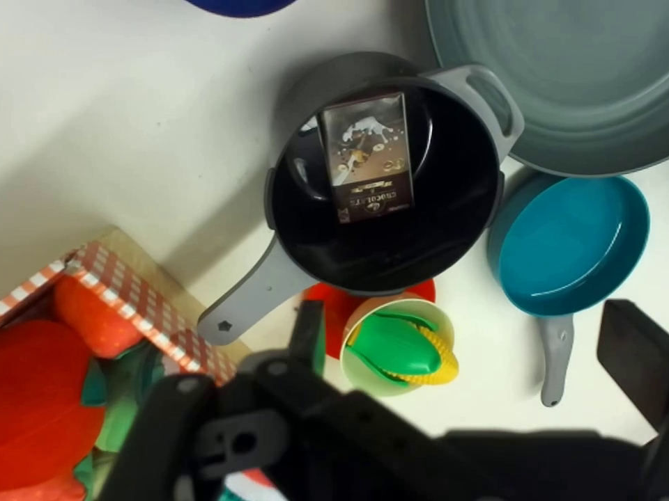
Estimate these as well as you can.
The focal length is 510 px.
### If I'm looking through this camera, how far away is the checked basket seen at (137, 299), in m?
From the lens, the checked basket seen at (137, 299) is about 0.248 m away.

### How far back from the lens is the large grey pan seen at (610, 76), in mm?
The z-distance from the camera to the large grey pan seen at (610, 76) is 325 mm.

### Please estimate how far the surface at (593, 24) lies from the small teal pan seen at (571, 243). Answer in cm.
The vector from the surface at (593, 24) to the small teal pan seen at (571, 243) has a length of 15.5 cm.

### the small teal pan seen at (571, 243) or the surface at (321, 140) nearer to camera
Of the two, the small teal pan seen at (571, 243) and the surface at (321, 140), the one nearest the camera is the surface at (321, 140).

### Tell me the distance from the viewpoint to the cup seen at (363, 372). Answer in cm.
The cup seen at (363, 372) sits 35.0 cm from the camera.

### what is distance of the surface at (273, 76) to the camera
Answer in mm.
The surface at (273, 76) lies at roughly 296 mm from the camera.

